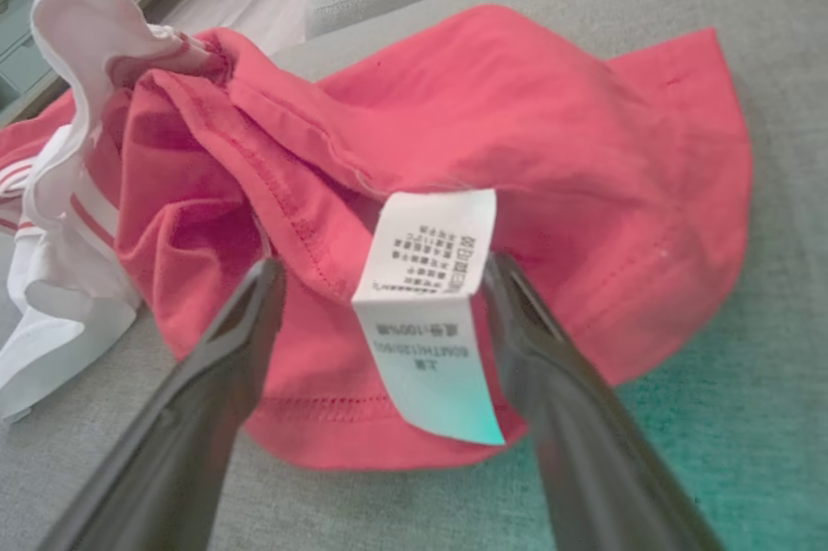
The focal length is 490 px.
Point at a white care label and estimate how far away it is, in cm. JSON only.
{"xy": [426, 313], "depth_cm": 9.8}
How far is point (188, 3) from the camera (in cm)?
260.3
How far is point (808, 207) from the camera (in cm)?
11.5
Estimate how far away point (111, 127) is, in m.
0.19
